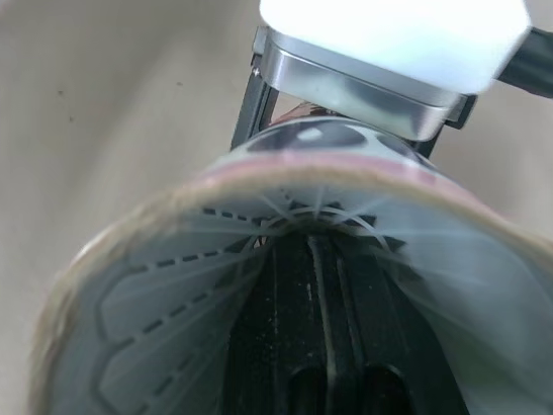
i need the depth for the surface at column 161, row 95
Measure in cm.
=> 20.4 centimetres
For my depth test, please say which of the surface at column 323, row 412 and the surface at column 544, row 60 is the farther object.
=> the surface at column 544, row 60
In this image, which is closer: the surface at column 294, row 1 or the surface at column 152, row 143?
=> the surface at column 294, row 1
